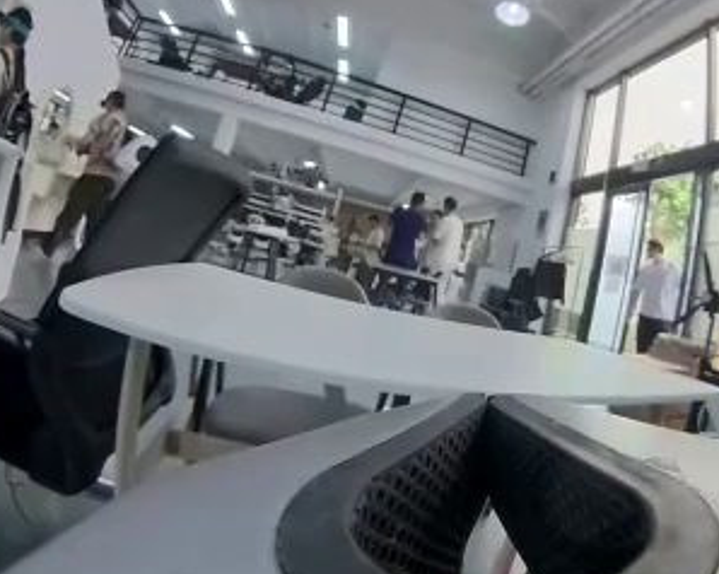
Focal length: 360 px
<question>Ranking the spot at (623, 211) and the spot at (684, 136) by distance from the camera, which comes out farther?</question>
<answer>The spot at (623, 211) is further away.</answer>
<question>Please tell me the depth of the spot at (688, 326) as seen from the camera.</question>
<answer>2.47 meters, roughly.</answer>
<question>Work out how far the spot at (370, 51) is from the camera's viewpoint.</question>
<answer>5.22 meters, roughly.</answer>
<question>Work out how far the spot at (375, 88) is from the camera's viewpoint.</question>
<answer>Maybe 5.24 meters.</answer>
